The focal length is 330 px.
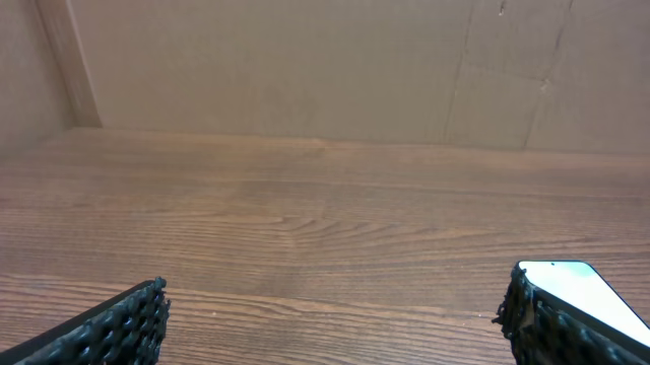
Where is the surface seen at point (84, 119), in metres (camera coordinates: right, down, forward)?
(-0.479, -0.127, 0.649)

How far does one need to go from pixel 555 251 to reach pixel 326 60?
42.6cm

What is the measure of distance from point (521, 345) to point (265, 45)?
0.560 meters

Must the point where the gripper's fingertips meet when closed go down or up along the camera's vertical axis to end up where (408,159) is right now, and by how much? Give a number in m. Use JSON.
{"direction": "up", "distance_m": 0.072}

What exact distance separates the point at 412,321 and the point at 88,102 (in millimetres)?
693

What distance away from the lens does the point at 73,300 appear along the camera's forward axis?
0.293 meters

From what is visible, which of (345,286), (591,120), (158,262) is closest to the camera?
(345,286)

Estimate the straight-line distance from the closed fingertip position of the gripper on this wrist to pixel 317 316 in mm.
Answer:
206

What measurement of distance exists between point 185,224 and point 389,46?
0.411m

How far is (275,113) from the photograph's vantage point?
0.608 meters

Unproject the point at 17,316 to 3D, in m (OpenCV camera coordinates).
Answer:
(-0.262, 0.114, 0.278)

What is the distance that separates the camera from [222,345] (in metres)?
0.260

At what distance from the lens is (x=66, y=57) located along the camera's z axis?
0.589 metres

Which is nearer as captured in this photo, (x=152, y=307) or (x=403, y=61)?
(x=152, y=307)

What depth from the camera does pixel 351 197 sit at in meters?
0.449

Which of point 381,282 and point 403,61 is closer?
point 381,282

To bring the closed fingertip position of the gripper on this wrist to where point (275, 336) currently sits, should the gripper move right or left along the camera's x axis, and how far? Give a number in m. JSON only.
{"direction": "left", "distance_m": 0.040}

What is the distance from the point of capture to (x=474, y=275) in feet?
1.078

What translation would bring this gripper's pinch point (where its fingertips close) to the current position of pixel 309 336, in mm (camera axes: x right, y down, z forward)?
(-13, 91, 173)

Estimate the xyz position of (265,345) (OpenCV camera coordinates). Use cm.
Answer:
(-4.8, 12.9, 26.0)

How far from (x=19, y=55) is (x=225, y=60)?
1.111ft

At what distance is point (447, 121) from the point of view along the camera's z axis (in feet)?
1.937

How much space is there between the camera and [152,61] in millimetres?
580

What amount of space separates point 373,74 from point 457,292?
38.5 centimetres

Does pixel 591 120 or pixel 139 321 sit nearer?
pixel 139 321

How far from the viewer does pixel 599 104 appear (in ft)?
1.826

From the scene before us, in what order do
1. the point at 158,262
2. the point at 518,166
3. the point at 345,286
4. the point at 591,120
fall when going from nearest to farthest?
1. the point at 345,286
2. the point at 158,262
3. the point at 518,166
4. the point at 591,120
